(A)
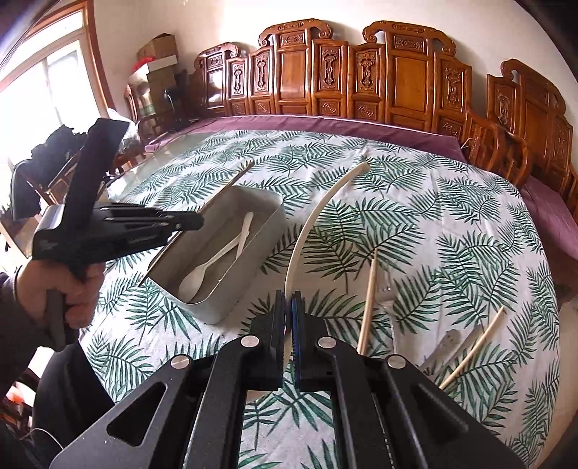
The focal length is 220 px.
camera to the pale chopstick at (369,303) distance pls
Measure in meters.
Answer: ~0.243 m
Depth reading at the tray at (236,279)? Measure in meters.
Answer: ~0.256 m
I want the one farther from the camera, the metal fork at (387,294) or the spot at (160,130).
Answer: the spot at (160,130)
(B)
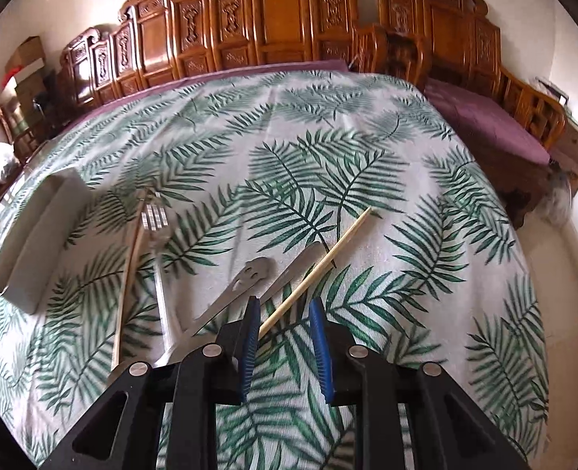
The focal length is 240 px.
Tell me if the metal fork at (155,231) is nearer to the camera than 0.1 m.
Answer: no
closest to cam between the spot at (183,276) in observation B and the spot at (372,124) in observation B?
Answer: the spot at (183,276) in observation B
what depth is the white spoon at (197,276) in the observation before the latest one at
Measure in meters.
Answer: ~0.289 m
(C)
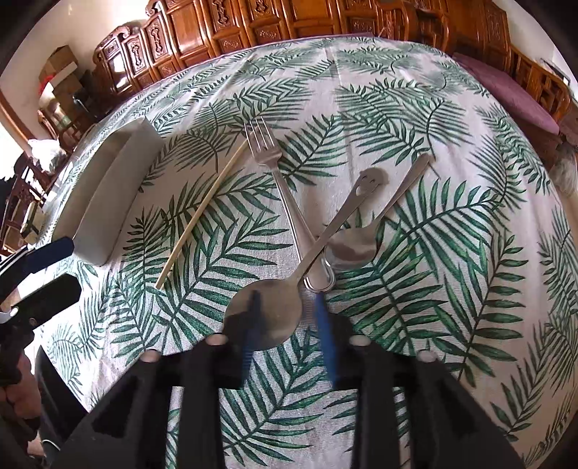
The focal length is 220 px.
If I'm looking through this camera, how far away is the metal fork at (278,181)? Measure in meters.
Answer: ~0.180 m
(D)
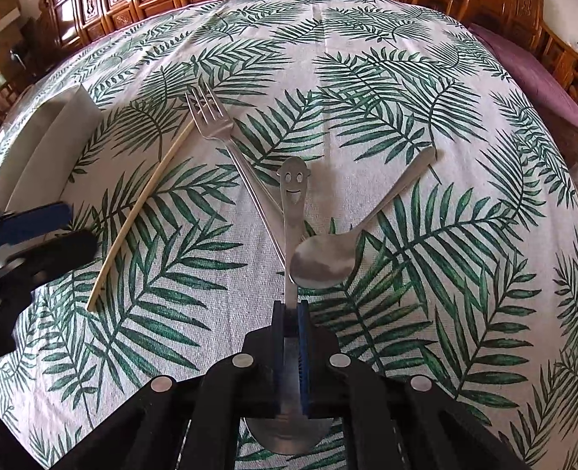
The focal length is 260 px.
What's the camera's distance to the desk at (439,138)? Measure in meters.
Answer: ~0.171 m
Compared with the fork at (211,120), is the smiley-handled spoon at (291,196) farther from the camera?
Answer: no
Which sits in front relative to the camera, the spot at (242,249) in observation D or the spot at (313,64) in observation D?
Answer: the spot at (242,249) in observation D
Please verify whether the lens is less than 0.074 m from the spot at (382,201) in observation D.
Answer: no
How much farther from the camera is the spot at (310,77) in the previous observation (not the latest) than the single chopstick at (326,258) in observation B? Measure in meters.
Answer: 0.083 m
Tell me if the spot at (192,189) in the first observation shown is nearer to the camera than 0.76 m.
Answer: yes
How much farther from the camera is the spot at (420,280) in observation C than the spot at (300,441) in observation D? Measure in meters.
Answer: 0.035 m
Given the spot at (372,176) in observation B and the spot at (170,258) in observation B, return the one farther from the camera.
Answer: the spot at (372,176) in observation B
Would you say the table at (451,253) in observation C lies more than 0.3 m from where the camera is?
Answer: no
